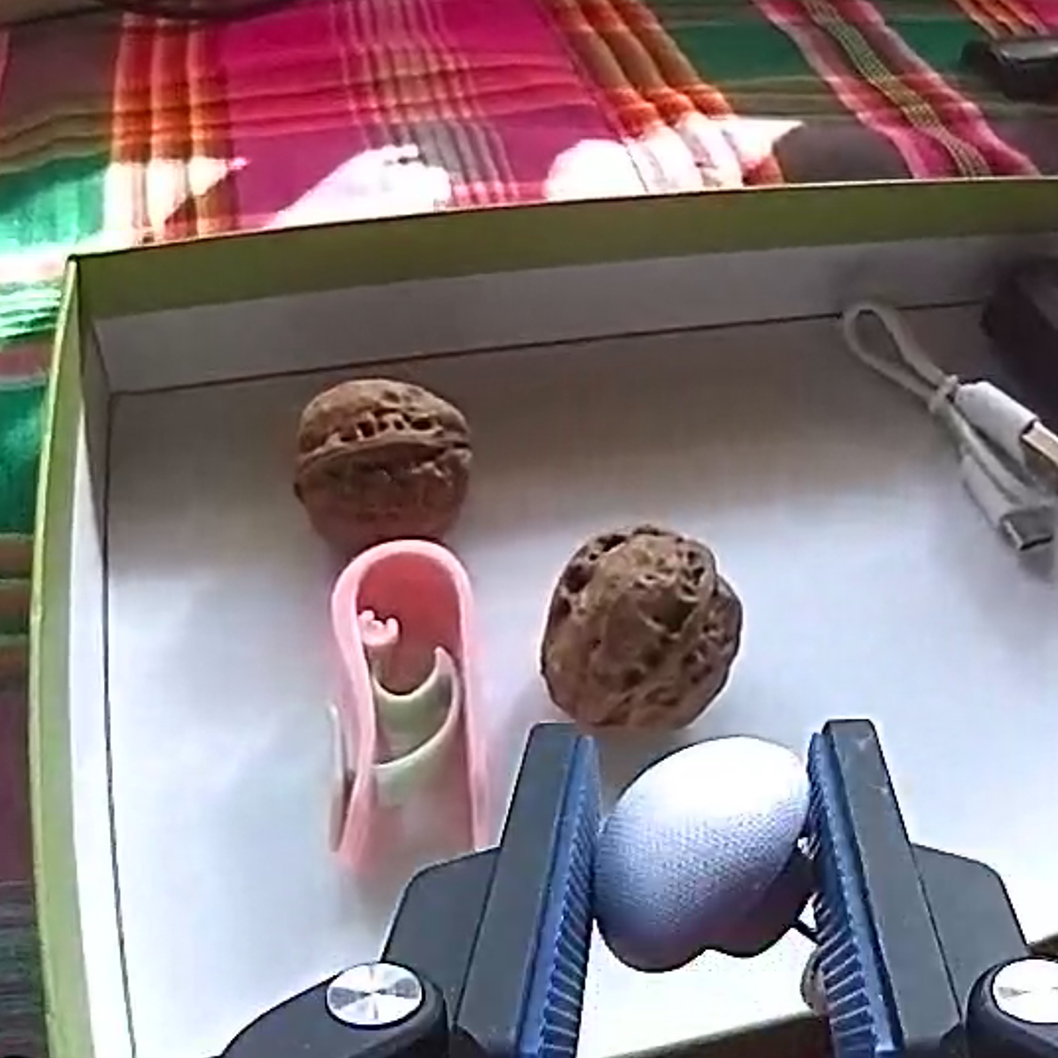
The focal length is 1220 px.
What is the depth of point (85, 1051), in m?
0.115
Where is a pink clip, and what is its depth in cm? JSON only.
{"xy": [404, 609], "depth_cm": 17.9}
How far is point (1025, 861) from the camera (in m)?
0.179
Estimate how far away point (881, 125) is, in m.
0.317
